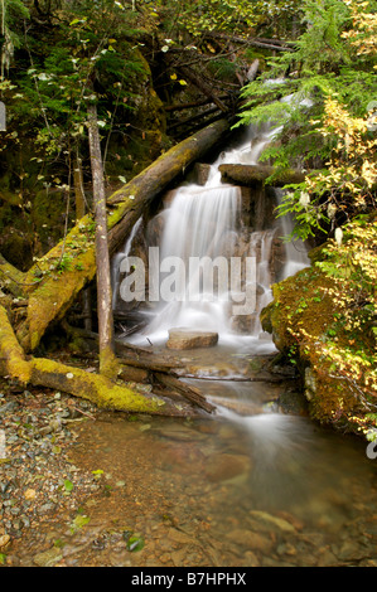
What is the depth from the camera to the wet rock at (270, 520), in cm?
280.9
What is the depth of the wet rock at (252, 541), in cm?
256.6
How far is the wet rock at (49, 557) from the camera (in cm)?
221.1
